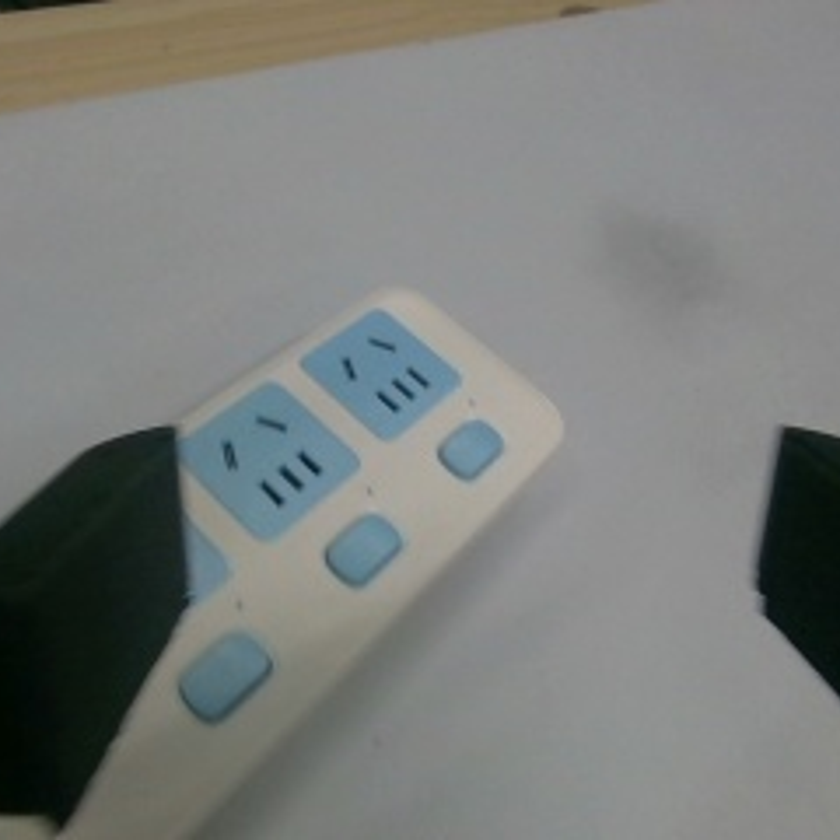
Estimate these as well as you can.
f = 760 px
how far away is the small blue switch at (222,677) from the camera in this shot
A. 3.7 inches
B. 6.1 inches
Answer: B
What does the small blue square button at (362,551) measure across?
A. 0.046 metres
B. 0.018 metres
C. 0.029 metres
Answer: B
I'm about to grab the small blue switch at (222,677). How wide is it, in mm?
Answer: 13 millimetres
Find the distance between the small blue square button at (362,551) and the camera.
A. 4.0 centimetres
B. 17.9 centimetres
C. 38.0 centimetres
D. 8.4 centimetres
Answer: B
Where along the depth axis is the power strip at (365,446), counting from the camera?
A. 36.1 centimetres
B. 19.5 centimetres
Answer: B
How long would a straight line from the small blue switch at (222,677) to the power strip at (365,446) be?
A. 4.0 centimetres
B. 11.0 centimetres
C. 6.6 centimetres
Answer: C
